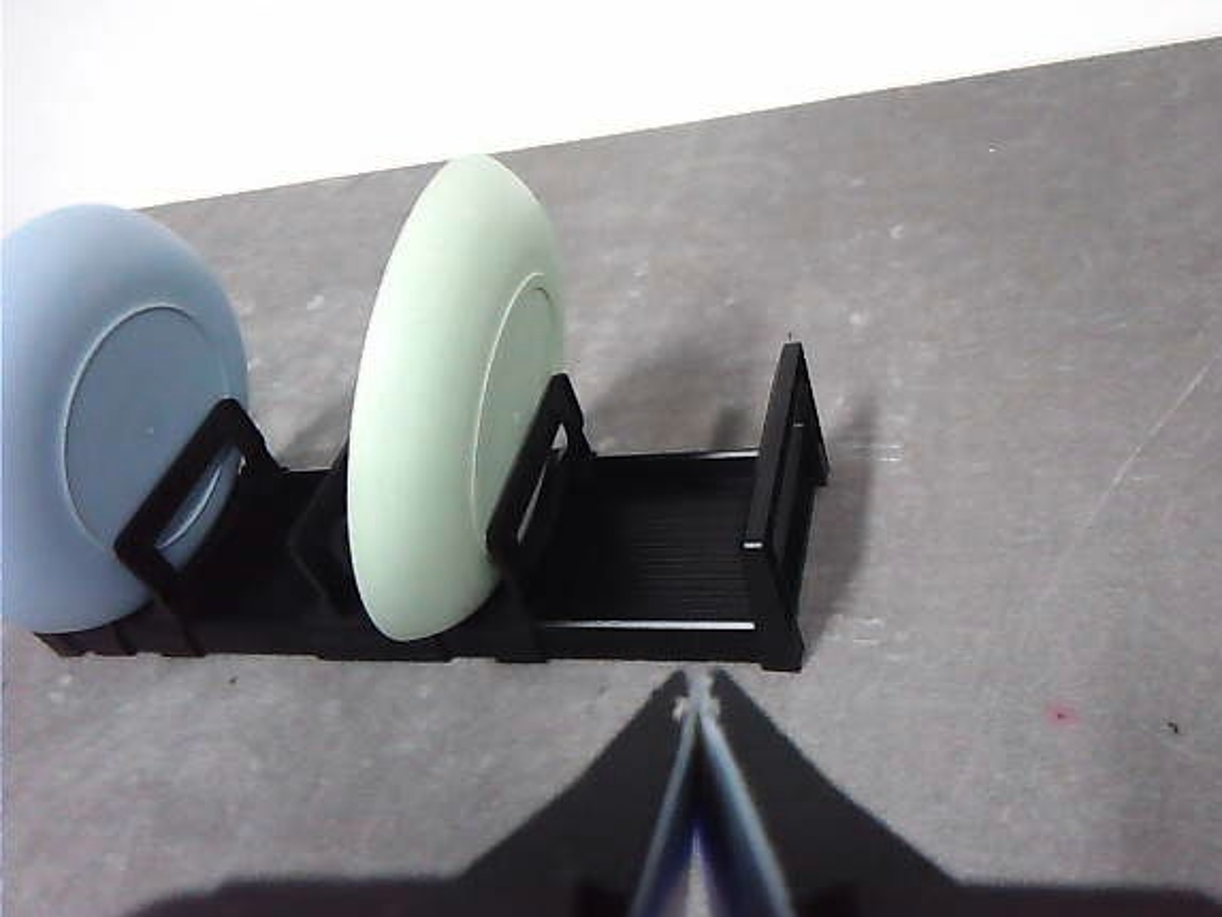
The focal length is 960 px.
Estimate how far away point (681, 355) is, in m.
0.565
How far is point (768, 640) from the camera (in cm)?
38.6
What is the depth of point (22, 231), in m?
0.392
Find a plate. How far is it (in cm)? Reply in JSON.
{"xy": [461, 352], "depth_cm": 32.5}
